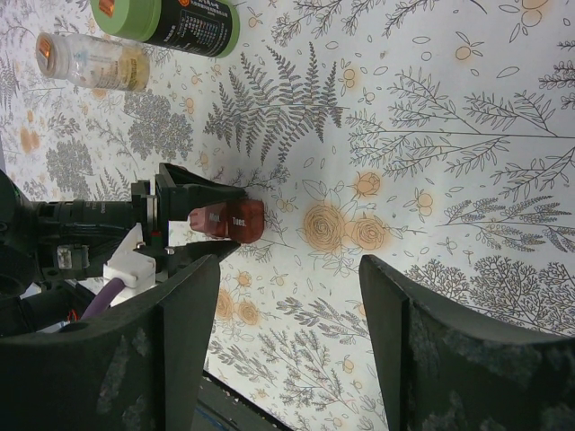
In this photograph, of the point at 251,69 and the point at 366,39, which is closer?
the point at 366,39

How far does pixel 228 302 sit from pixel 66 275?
0.608 ft

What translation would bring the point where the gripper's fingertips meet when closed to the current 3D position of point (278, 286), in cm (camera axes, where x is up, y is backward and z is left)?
(-4.8, -20.0, 1.1)

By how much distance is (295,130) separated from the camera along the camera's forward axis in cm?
30.2

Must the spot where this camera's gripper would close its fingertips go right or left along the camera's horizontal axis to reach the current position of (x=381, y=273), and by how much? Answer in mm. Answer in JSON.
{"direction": "right", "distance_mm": 32}

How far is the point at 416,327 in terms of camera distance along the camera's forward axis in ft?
0.272

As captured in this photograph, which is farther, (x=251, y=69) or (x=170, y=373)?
(x=251, y=69)

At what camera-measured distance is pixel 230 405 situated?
0.433 metres

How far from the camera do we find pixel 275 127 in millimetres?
312

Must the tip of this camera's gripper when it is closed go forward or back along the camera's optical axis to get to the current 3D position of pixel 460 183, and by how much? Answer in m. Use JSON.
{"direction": "forward", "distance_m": 0.087}

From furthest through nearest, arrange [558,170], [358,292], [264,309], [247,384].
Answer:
1. [247,384]
2. [264,309]
3. [358,292]
4. [558,170]

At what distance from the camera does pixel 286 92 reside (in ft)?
0.979

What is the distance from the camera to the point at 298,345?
1.146 ft

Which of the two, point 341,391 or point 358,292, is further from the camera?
point 341,391

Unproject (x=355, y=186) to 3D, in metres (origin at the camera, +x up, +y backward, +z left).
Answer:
(0.026, -0.280, -0.051)

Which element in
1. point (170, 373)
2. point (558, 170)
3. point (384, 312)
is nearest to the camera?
point (170, 373)

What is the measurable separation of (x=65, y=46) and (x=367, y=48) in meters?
0.278

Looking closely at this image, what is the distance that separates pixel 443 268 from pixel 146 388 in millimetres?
227

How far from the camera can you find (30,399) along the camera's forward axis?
4.8cm

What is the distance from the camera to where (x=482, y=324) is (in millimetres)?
75

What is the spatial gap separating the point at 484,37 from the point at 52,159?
63.0 cm

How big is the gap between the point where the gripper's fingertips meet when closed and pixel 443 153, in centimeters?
15.2

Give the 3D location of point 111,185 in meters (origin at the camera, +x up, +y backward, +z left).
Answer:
(0.047, -0.487, 0.249)

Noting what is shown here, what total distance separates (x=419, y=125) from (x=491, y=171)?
0.186 ft

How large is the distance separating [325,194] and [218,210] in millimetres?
107

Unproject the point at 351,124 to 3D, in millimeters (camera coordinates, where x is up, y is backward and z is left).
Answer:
(73, -272, -47)

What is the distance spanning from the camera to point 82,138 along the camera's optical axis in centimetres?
50.8
